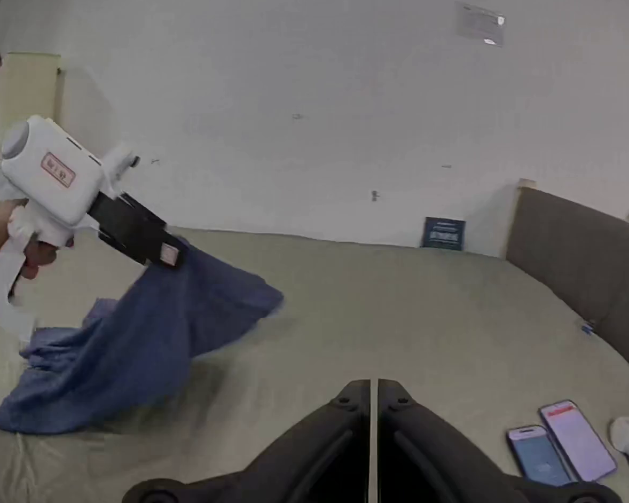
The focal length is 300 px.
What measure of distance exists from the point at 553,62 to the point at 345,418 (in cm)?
152.9

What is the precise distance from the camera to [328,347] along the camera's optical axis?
1.798 feet

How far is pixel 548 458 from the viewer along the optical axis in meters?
0.27

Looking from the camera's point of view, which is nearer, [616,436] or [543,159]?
[616,436]

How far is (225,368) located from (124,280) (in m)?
0.45

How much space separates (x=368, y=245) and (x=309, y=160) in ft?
1.32

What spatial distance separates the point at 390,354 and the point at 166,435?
401mm

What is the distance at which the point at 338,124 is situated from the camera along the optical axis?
109.1 cm

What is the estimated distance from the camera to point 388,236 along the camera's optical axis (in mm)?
1209

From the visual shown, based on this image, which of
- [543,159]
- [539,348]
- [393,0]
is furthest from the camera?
[543,159]

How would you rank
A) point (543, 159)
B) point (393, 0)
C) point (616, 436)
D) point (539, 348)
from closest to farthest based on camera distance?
point (616, 436)
point (539, 348)
point (393, 0)
point (543, 159)

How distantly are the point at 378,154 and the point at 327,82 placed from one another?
0.34m

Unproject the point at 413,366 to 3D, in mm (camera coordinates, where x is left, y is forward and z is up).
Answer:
(-170, 494, -207)

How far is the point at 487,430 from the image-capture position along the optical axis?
0.35 meters

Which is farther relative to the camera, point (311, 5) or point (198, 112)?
point (198, 112)

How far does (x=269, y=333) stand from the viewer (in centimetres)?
58.3

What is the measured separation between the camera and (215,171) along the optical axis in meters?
1.20

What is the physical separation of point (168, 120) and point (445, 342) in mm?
1318

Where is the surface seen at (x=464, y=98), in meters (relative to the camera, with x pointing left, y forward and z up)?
(-0.564, 0.987, 0.610)

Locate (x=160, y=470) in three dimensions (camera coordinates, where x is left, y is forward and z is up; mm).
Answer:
(208, 289, -265)

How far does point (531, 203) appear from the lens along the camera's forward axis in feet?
2.99

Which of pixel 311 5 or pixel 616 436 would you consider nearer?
pixel 616 436

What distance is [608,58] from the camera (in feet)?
2.49
